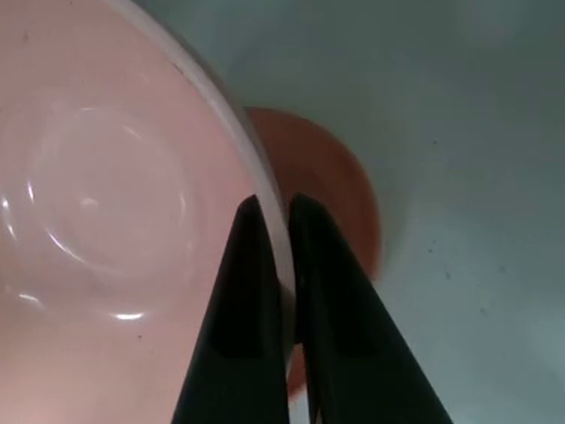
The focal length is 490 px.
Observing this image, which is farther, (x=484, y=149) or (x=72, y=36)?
(x=484, y=149)

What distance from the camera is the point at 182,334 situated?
152 mm

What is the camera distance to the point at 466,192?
7.07 inches

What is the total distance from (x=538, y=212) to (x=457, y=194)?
2.6 centimetres

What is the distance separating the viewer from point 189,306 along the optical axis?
0.501ft

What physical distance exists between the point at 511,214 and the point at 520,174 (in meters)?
0.017

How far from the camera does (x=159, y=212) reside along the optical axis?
0.151 meters

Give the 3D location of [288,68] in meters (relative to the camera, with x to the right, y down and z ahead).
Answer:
(0.002, -0.070, 0.241)

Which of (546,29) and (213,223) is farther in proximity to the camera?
(546,29)

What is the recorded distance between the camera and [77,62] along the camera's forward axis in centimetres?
13.3

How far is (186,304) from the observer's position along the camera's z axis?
0.504 ft

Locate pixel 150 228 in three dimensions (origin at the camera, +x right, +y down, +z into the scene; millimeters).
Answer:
(-42, 5, 154)

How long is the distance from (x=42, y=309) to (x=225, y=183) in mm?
85

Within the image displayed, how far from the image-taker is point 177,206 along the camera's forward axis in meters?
0.148

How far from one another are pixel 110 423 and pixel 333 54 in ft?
0.604

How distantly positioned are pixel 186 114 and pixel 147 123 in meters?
0.016

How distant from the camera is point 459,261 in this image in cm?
16.7

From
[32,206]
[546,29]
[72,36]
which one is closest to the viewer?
[72,36]

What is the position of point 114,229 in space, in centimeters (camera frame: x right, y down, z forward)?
(-5.5, 0.6, 15.7)

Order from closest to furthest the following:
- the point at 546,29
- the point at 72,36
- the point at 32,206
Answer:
the point at 72,36, the point at 32,206, the point at 546,29

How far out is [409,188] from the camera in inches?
7.40

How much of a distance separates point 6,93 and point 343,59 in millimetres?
150
